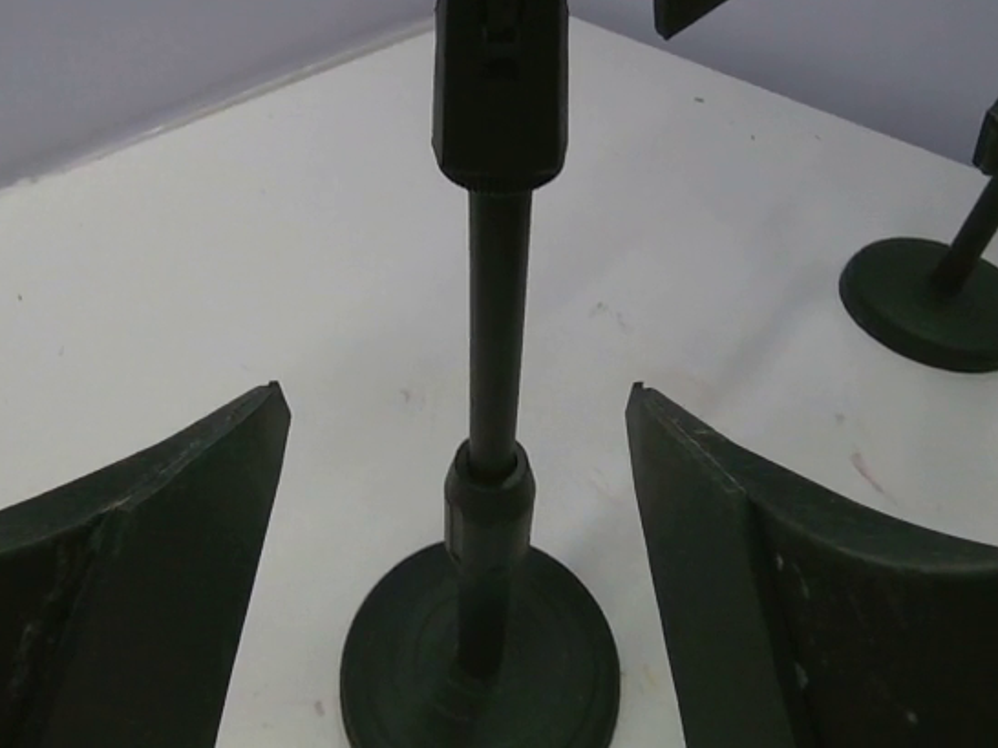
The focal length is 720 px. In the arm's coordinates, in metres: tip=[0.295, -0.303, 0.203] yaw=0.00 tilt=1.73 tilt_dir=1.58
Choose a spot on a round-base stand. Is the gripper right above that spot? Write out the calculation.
Round-base stand: at (978, 328)
Where the gripper would land: (454, 407)
Offset right in the image ≈ 0.298 m
Offset up in the image ≈ 0.209 m
Image right, in the arm's axes = (cos(yaw), sin(yaw)) = (cos(0.00), sin(0.00)) = (1.000, 0.000)
Image up, in the arm's axes = (-sin(yaw), cos(yaw)) = (0.000, 1.000)
Move = offset right · image right + offset up · image up = 0.298 · (1.000, 0.000) + 0.209 · (0.000, 1.000) = (0.298, 0.209) m
Target = tip + move = (0.295, -0.303) + (0.298, 0.209) = (0.593, -0.094) m
Length of the move = √(0.298² + 0.209²) = 0.364 m
Lined up (within 0.02 m)? 0.364 ≥ 0.02, so no
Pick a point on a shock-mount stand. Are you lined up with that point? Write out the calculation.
Shock-mount stand: at (477, 648)
Where the gripper would land: (454, 407)
Offset right in the image ≈ 0.006 m
Offset up in the image ≈ 0.013 m (as if seen from straight overhead; perspective puts the point's pixel below the landing spot)
Image right, in the arm's axes = (cos(yaw), sin(yaw)) = (cos(0.00), sin(0.00)) = (1.000, 0.000)
Image up, in the arm's axes = (-sin(yaw), cos(yaw)) = (0.000, 1.000)
Move = offset right · image right + offset up · image up = 0.006 · (1.000, 0.000) + 0.013 · (0.000, 1.000) = (0.006, 0.013) m
Target = tip + move = (0.295, -0.303) + (0.006, 0.013) = (0.301, -0.290) m
Length of the move = √(0.006² + 0.013²) = 0.014 m
Lined up (within 0.02 m)? 0.014 < 0.02, so yes
